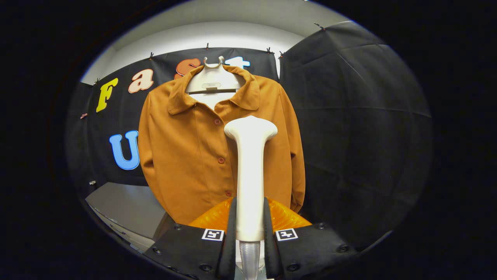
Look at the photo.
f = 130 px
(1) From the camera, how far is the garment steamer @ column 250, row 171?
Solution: 13.6 cm
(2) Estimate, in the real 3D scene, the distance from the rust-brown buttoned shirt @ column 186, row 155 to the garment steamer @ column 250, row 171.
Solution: 18.3 cm
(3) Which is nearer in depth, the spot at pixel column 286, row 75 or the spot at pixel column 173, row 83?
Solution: the spot at pixel column 173, row 83
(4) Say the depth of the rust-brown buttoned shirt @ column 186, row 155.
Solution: 25.2 cm
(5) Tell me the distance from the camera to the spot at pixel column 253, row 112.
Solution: 28.4 cm
